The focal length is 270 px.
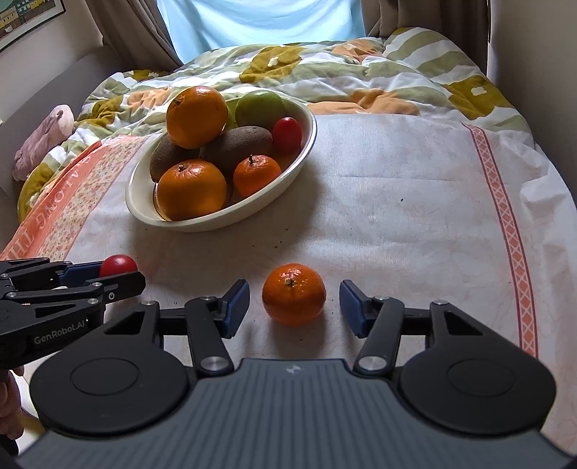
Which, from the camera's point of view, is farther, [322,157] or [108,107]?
[108,107]

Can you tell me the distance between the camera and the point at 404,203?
20.0 centimetres

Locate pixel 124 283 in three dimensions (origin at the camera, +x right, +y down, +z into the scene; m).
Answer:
(-0.115, 0.043, 0.156)

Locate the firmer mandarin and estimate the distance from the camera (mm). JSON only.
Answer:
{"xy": [294, 294], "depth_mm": 126}

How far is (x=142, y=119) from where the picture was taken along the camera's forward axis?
0.908 m

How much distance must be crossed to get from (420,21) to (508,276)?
45.28 inches

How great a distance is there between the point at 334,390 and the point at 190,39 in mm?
1842

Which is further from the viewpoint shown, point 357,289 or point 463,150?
point 463,150

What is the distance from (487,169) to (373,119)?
139 millimetres

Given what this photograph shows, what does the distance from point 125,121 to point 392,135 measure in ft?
3.688

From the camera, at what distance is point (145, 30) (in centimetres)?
109.8

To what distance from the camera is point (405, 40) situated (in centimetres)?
78.8

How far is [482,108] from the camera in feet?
1.699

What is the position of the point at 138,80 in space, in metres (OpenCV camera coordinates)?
(-0.855, -0.794, 1.175)

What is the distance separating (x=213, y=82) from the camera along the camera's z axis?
36.09 inches

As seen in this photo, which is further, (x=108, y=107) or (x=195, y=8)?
(x=195, y=8)

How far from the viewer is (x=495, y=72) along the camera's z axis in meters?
0.805

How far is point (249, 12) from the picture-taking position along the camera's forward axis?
114.6cm
